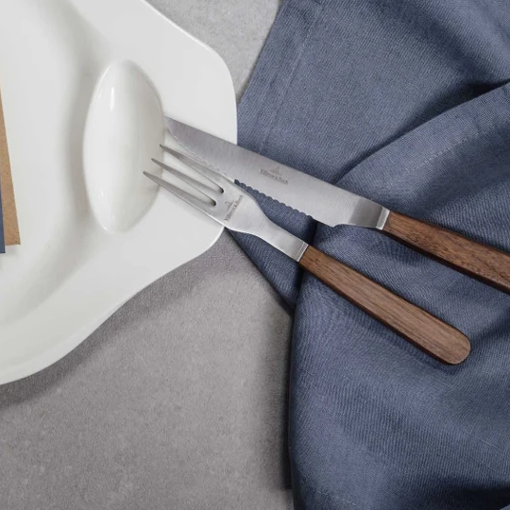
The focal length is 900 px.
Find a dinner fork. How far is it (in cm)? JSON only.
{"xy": [314, 259], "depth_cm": 49.3}
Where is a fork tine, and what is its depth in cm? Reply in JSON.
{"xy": [181, 194], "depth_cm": 48.4}
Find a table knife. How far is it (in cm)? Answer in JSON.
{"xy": [370, 217], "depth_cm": 48.8}
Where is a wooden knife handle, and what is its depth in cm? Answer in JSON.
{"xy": [479, 261], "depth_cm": 49.0}
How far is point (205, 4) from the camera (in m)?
0.523
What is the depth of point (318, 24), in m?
0.515
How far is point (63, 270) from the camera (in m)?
0.499
